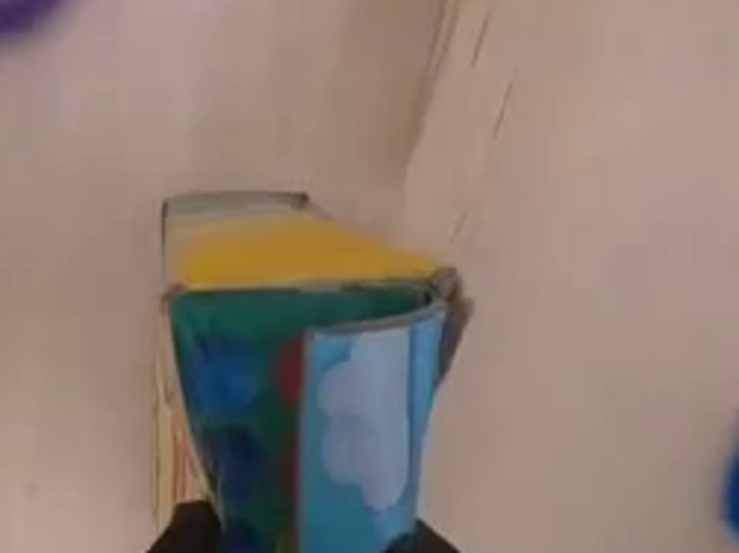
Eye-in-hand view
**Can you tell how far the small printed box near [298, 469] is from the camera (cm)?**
About 7.9 cm

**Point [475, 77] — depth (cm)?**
About 21.0 cm

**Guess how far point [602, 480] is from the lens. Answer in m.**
About 0.226 m

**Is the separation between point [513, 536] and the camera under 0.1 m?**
No

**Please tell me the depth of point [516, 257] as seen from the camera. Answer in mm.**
About 216 mm

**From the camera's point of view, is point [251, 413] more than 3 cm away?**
Yes

